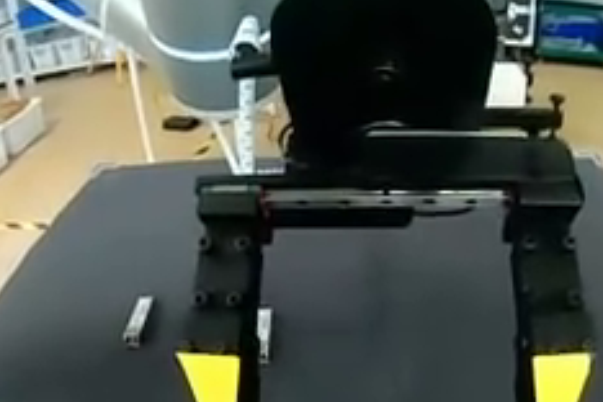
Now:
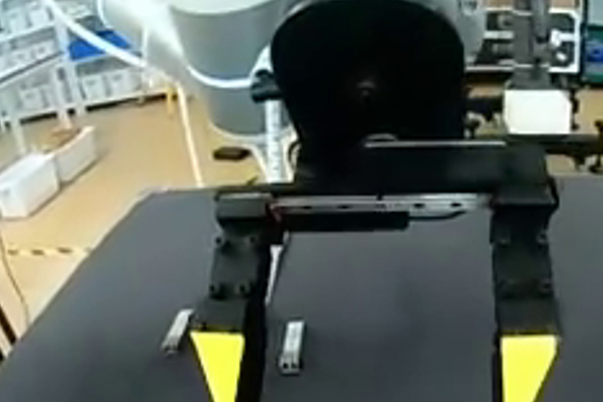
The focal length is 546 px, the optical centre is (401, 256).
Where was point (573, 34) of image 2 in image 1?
[529, 8]
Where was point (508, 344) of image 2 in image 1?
[541, 362]
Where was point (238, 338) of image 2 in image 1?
[233, 359]
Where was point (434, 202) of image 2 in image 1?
[447, 198]
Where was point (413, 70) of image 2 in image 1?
[436, 53]
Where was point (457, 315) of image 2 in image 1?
[431, 295]
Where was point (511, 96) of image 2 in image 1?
hidden
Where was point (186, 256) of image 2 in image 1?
[150, 243]
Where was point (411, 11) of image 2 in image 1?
out of view
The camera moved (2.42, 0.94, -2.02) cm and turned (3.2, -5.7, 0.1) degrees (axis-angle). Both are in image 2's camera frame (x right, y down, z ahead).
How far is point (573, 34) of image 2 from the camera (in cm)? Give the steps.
Same point in image 1: (529, 8)
Lens distortion: too large to triangulate
Depth by eye ≈ 293.3 cm
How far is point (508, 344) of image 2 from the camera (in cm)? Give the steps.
Same point in image 1: (541, 362)
Lens distortion: small
Without the rotation = (541, 362) rotated by (-3.2, 5.7, -0.1) degrees = (603, 398)
Shift in x = 603 - 508 = 95 px
Pixels from centre = 603 - 401 = 202 px
Depth = (focal length · move right - pixels from centre · move ahead) / shift = (546 · 2.42 - 202 · (-2.02)) / 95 = (1321.32 - (-408.04)) / 95 = 1729.36 / 95 = 18.2 cm
